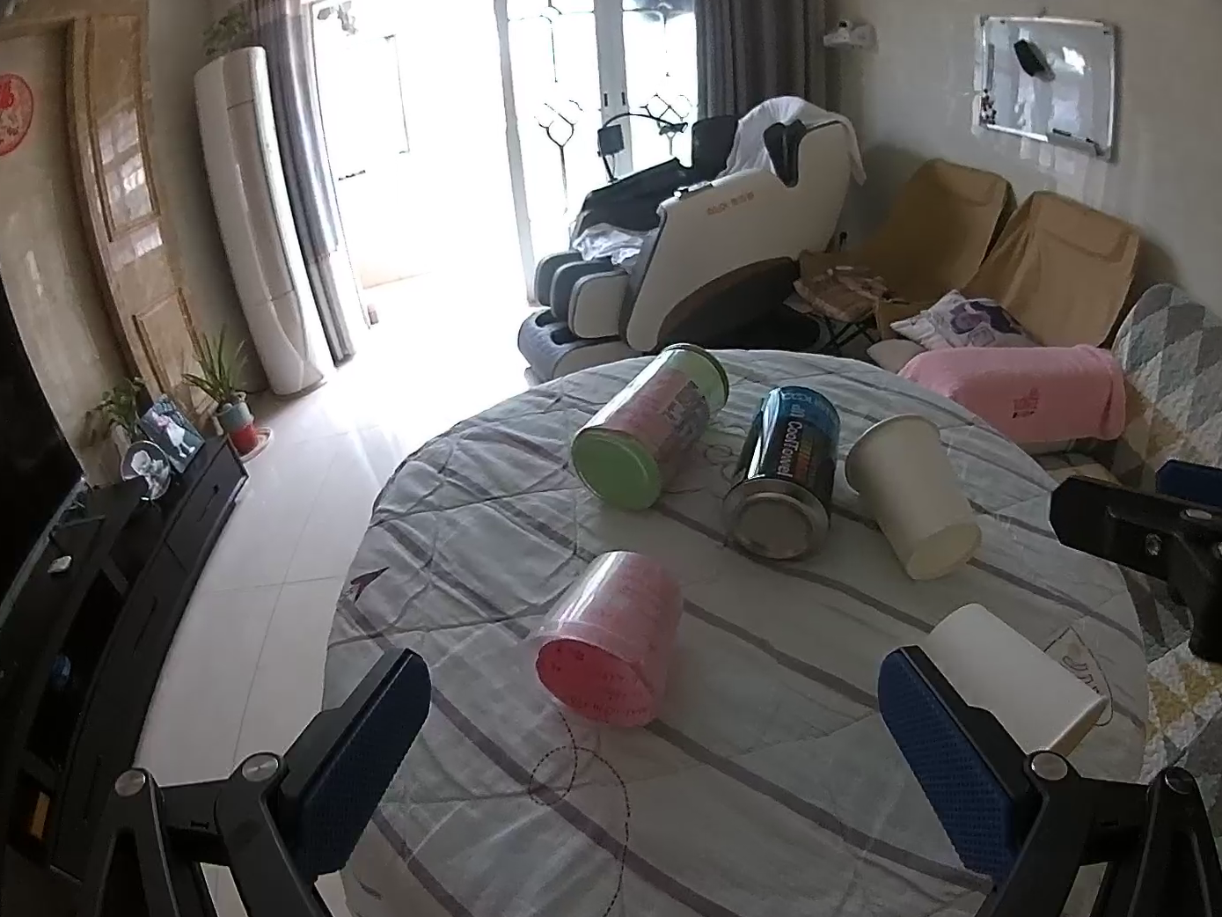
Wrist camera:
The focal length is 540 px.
If a box is put right beside the pink cup seen at (601, 652) on its left-hand side in the picture, is it horizontally closer to the white cup seen at (899, 469) than the pink cup seen at (601, 652) is? Answer: no
Were the pink cup seen at (601, 652) and the white cup seen at (899, 469) swapped, would the camera then see the pink cup seen at (601, 652) to the right or left of the white cup seen at (899, 469)? Answer: right
